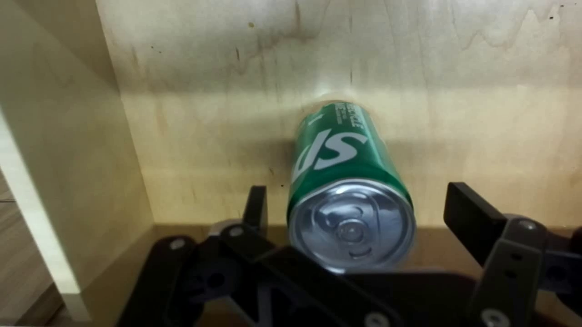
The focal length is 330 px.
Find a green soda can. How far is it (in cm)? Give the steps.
Pixel: (346, 165)
Edges: (289, 193), (400, 179)
Apparent size = √((400 - 289)² + (193 - 179)²) = 112 px
Actual size ≈ 5.0 cm
Depth = focal length · actual size / apparent size = 330 · 5.0 / 112 = 14.7 cm
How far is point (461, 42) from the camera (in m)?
0.202
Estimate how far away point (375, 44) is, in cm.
20.6
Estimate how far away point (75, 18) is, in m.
0.186
